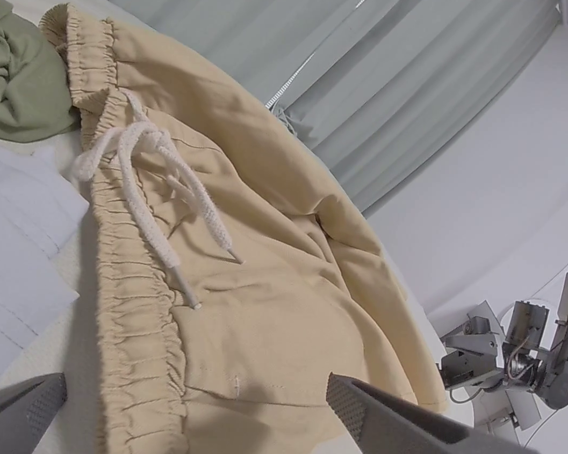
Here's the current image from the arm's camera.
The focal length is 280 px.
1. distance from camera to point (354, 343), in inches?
8.7 in
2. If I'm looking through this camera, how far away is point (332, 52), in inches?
48.4 in
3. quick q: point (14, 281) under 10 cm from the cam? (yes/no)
yes
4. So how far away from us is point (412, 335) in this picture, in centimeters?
30.5 cm
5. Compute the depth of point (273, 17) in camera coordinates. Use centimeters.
100.3 cm
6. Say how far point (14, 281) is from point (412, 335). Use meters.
0.353 m
